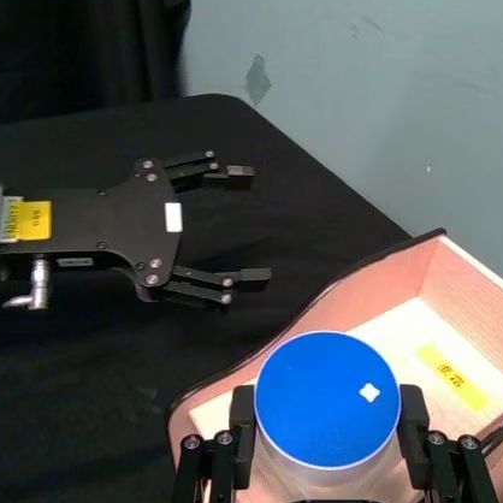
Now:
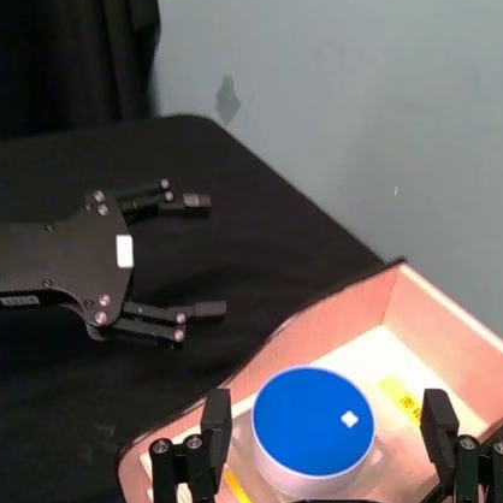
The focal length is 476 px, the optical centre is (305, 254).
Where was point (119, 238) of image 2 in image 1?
[168, 205]
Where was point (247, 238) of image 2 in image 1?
[279, 215]
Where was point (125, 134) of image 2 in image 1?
[157, 112]
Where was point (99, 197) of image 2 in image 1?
[147, 166]
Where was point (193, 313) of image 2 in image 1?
[239, 278]
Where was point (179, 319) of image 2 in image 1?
[226, 283]
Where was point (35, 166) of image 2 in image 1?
[72, 143]
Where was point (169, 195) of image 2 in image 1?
[213, 165]
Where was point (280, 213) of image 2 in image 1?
[311, 191]
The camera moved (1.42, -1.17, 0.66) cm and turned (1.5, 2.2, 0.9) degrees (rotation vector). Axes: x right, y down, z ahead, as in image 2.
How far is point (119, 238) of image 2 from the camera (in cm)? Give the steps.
Match in image 1: (168, 205)
Lens distortion: small
Corrected for the turn = (168, 205) rotated by (-1.5, -2.2, -0.9) degrees = (148, 219)
Parallax in x = 148 - 119 = 29 px
Pixels from centre = 148 - 305 = -157 px
Depth = (focal length × move right - pixels from centre × move ahead) / parallax = (476 × 1.42 - (-157) × 0.66) / 29 = (675.92 - (-103.62)) / 29 = 779.54 / 29 = 26.9 cm
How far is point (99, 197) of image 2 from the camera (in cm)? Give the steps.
Match in image 1: (147, 166)
Lens distortion: small
Corrected for the turn = (147, 166) rotated by (-1.5, -2.2, -0.9) degrees = (126, 180)
Parallax in x = 126 - 99 = 27 px
Pixels from centre = 126 - 305 = -179 px
Depth = (focal length × move right - pixels from centre × move ahead) / parallax = (476 × 1.42 - (-179) × 0.66) / 27 = (675.92 - (-118.14)) / 27 = 794.06 / 27 = 29.4 cm
